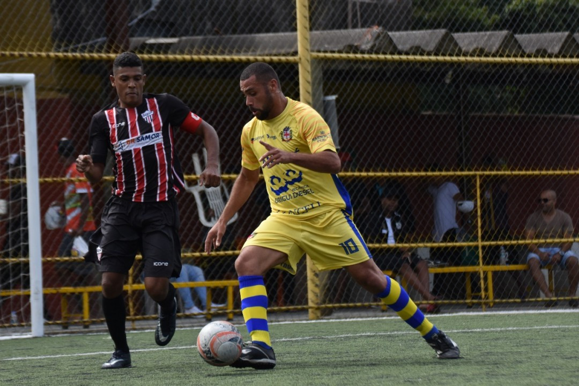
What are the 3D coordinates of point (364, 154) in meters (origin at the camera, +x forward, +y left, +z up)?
(26.98, -1.13, 0.58)

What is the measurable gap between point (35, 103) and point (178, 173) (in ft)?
16.8

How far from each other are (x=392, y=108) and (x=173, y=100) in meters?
16.3

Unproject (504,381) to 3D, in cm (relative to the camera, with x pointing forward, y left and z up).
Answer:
(818, -98, -86)

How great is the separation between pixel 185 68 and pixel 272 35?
201cm

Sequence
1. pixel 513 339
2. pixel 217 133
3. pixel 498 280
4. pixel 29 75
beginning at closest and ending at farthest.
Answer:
pixel 513 339, pixel 29 75, pixel 498 280, pixel 217 133

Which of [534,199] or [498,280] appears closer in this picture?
[498,280]

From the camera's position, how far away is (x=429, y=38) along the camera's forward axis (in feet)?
70.1

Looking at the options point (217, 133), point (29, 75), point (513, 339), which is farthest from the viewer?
point (217, 133)

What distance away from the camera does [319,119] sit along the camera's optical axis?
1017 centimetres

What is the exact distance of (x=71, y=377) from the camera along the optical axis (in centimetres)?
997

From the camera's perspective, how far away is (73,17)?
2289 cm

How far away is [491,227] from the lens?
66.8 feet

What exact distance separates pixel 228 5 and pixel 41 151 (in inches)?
148

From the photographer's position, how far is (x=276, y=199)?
34.9 ft

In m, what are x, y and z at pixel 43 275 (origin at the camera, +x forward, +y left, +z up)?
(18.97, 2.60, -0.87)

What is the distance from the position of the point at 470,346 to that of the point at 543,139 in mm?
16509

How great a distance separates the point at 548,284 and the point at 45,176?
6.46 m

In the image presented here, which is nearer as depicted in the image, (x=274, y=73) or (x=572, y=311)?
(x=274, y=73)

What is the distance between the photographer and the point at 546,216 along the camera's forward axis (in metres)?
20.7

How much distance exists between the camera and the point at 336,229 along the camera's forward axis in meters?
10.4

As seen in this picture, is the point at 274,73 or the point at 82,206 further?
the point at 82,206

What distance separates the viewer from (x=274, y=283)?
20.9 m
